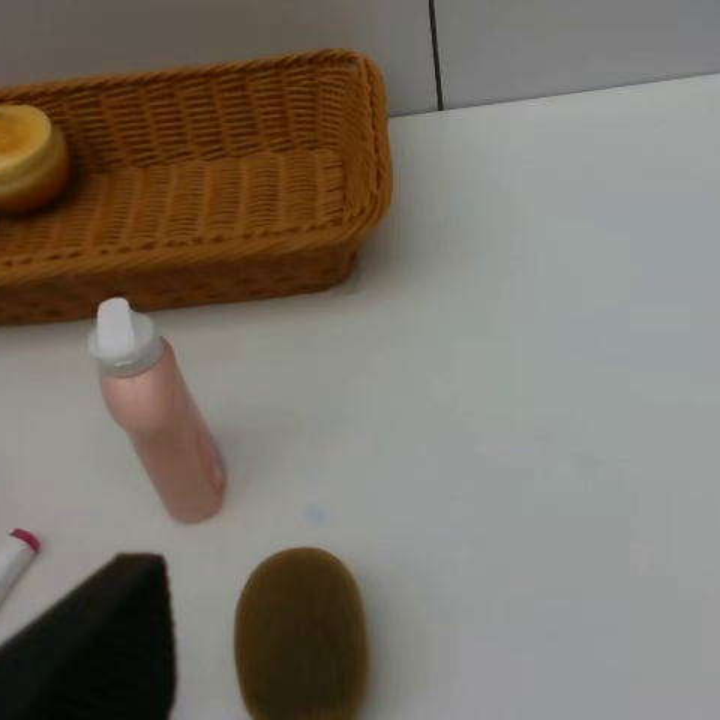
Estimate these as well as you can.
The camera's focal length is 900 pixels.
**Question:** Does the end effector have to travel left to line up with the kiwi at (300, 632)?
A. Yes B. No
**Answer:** A.

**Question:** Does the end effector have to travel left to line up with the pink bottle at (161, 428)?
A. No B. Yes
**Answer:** B.

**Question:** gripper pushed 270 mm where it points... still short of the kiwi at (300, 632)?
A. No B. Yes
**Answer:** A.

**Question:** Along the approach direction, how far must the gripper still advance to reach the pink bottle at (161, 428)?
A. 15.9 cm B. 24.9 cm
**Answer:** B.

